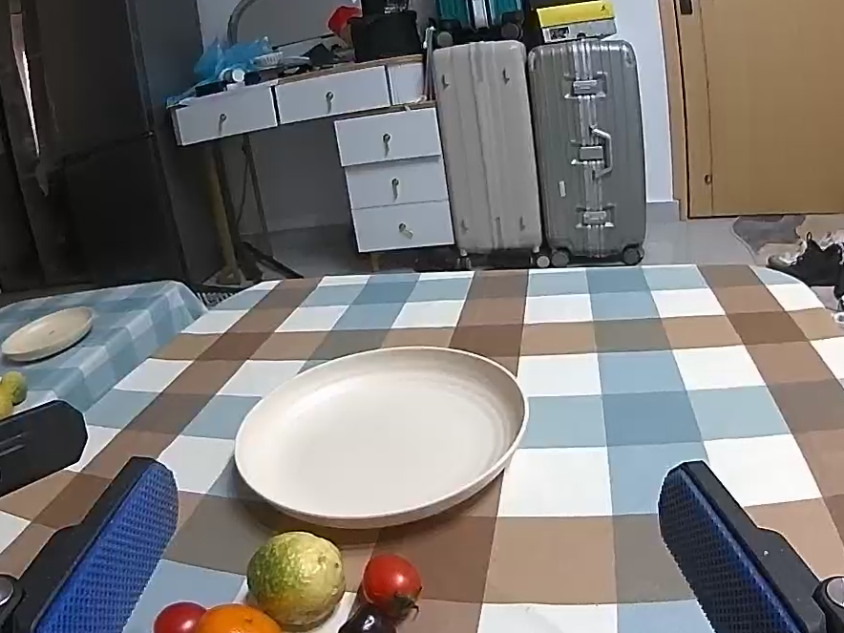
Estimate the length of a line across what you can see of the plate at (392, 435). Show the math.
True size ≈ 19.5 cm
Edge pixels: (237, 470), (526, 405)
Size in pixels = √((526 - 237)² + (470 - 405)²) = 296 px
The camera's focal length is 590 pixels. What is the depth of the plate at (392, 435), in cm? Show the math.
Depth = focal length · true size / size in pixels = 590 · 19.5 / 296 = 38.9 cm
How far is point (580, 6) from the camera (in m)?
1.704
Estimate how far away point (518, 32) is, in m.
1.752
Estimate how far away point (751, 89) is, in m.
2.009
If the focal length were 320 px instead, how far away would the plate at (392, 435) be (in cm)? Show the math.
Depth = focal length · true size / size in pixels = 320 · 19.5 / 296 = 21.1 cm
